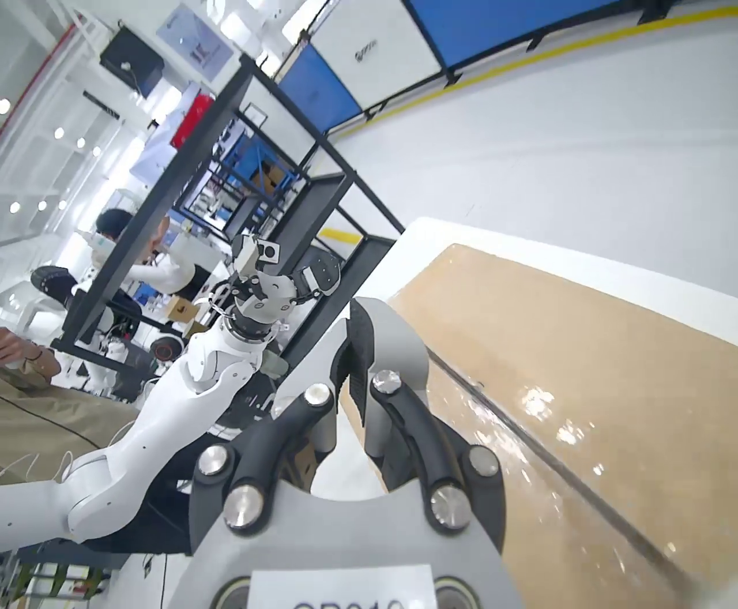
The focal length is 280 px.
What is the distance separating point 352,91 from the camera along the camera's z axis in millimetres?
3110

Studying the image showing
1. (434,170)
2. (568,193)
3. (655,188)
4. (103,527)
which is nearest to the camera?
(103,527)

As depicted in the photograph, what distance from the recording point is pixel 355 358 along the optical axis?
0.350 feet

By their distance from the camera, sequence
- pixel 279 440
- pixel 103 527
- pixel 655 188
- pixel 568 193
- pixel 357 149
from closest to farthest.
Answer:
pixel 279 440, pixel 103 527, pixel 655 188, pixel 568 193, pixel 357 149

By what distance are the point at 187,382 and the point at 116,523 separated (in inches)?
10.34

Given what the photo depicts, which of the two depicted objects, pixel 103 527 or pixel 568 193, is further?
pixel 568 193

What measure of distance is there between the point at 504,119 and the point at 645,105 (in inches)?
29.15

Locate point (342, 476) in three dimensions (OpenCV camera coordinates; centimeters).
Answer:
(-2.9, 28.1, 47.2)

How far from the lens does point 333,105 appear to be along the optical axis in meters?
3.56

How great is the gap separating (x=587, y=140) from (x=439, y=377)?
153.8cm

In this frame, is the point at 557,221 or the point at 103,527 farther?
the point at 557,221

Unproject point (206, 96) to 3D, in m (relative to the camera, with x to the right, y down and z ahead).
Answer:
(-0.361, -0.505, 0.621)

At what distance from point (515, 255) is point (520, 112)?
169.7 cm

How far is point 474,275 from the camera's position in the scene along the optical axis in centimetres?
28.4

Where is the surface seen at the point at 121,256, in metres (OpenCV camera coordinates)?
(-0.507, -0.114, 0.576)

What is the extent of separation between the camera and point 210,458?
0.225 ft

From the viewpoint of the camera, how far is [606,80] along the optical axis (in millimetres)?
1206

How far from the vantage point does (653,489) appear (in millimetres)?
133

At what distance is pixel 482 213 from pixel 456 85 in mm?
1717

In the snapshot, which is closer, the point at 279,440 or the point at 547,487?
the point at 279,440

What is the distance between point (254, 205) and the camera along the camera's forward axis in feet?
5.42

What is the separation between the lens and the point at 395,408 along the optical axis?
0.07 meters

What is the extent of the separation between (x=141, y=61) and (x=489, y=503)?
3.85 m
